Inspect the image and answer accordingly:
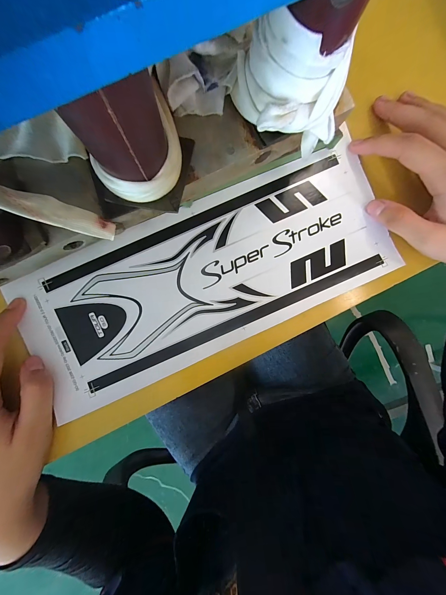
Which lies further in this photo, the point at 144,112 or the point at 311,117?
the point at 311,117

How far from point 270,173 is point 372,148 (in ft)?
0.277

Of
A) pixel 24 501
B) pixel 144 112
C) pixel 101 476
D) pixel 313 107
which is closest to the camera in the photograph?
pixel 144 112

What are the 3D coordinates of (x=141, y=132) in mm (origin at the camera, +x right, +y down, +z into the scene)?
(-39, -79, 112)

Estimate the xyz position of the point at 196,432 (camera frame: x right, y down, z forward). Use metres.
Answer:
(-0.048, 0.244, 0.421)

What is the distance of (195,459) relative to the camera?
0.426 metres

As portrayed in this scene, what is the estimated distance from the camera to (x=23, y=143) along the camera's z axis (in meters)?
0.147

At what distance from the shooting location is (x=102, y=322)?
193mm

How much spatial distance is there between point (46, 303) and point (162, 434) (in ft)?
1.166

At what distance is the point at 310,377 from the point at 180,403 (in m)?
0.237

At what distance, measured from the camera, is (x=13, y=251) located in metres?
0.143

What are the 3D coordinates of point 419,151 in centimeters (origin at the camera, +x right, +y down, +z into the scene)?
(14.8, -11.0, 17.5)

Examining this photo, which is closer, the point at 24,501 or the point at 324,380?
the point at 24,501

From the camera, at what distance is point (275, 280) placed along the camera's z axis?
7.96 inches

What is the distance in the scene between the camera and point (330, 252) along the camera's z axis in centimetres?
20.5

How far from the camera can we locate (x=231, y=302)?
20.0cm

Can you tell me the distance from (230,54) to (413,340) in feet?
1.528

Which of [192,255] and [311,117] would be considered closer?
[311,117]

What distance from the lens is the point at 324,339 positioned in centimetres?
42.8

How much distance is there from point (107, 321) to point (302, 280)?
6.68 inches

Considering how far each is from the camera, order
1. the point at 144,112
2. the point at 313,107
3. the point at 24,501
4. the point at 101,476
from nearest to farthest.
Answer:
the point at 144,112 → the point at 313,107 → the point at 24,501 → the point at 101,476

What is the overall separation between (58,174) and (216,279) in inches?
5.10

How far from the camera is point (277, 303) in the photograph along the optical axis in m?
0.200
